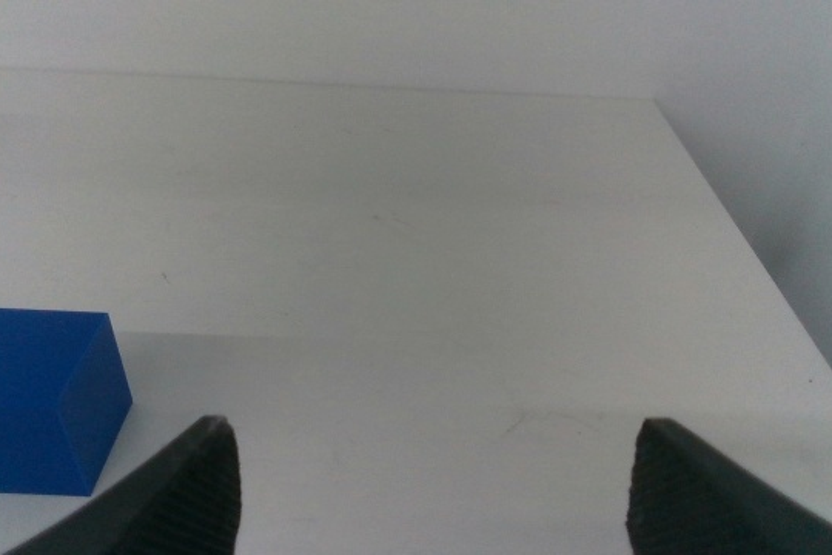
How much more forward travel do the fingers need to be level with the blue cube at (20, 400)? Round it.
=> 11 cm
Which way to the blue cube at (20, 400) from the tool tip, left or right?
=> left
